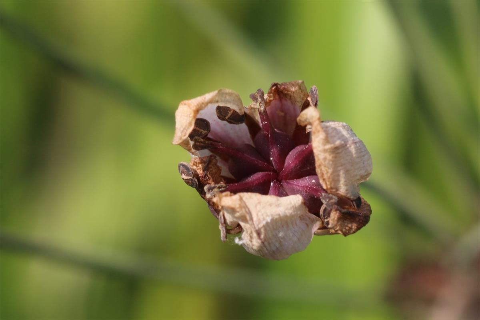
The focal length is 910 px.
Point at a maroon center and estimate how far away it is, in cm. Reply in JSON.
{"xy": [271, 156], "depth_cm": 7.5}
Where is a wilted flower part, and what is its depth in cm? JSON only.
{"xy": [274, 167], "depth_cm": 7.4}
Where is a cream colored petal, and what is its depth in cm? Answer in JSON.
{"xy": [269, 223], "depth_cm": 6.6}
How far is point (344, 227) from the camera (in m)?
0.069
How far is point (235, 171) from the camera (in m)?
0.075
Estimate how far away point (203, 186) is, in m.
0.073
